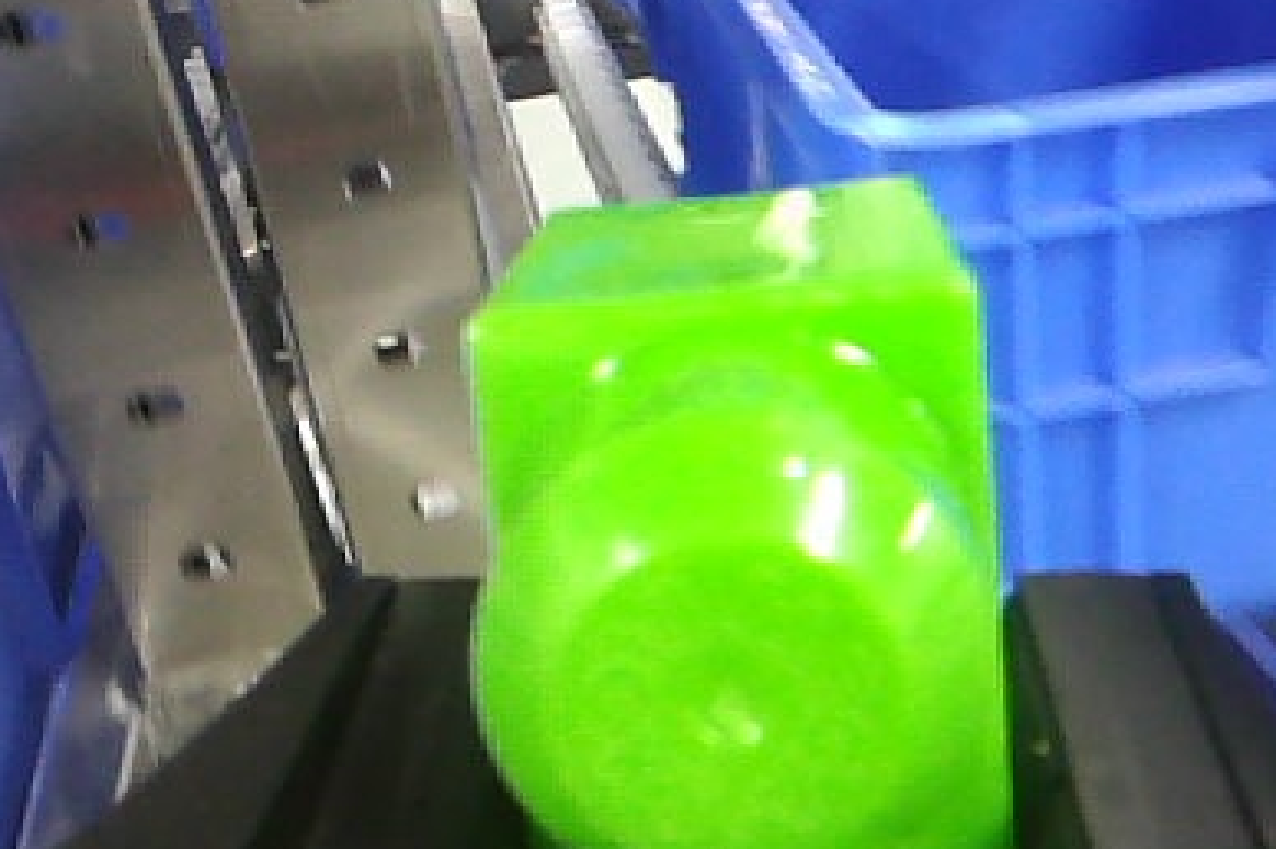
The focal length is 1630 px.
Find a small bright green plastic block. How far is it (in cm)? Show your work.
Position in the image: (741, 607)
Edges: (479, 651), (998, 624)
Size in the image = √((998 − 479)² + (651 − 624)²) = 520 px
Real size ≈ 2.9 cm
Depth = focal length × real size ÷ size in the image = 1630 × 2.9 ÷ 520 = 9.1 cm
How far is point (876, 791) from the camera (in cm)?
9.0
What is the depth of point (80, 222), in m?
0.357
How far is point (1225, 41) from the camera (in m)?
0.804
